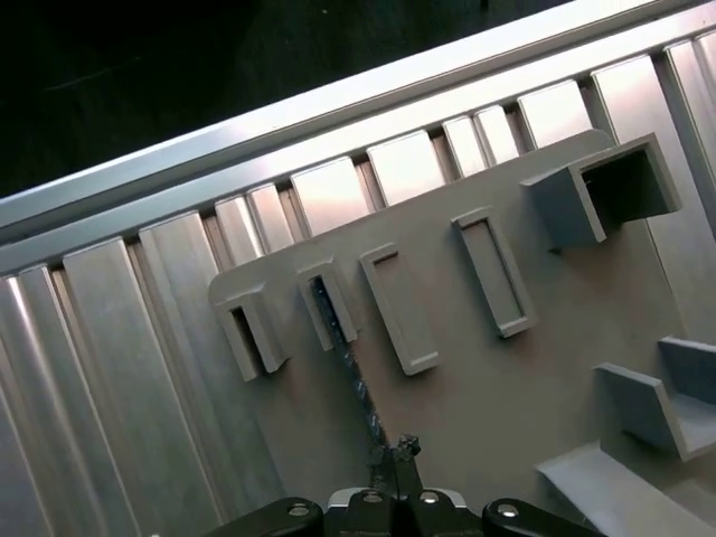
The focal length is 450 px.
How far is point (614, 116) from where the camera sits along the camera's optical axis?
0.714 ft

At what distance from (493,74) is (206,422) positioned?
0.723ft

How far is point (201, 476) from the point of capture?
8.40 inches

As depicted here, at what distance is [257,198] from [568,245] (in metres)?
0.145

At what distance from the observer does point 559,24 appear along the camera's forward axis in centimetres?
21.6

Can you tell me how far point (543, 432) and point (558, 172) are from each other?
122 mm

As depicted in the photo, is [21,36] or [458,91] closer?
[458,91]

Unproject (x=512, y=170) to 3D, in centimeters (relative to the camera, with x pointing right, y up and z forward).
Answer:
(7.5, 5.0, 21.1)

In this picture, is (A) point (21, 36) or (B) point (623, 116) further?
(A) point (21, 36)

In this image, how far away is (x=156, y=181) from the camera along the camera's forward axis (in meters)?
0.214

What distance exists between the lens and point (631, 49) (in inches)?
8.57

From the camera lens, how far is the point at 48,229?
0.702 feet

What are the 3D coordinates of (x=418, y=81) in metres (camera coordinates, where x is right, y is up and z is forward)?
(0.030, 0.094, 0.214)

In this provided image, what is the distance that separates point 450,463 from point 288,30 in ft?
3.530

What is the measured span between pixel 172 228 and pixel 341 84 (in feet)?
0.353

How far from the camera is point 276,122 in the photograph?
213 millimetres

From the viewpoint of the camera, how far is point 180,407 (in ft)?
0.698

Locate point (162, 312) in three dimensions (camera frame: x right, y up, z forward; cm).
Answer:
(-9.3, -1.8, 21.3)

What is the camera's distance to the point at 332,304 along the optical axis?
18.8cm

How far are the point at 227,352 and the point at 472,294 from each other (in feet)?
0.394

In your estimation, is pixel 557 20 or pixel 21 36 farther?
pixel 21 36
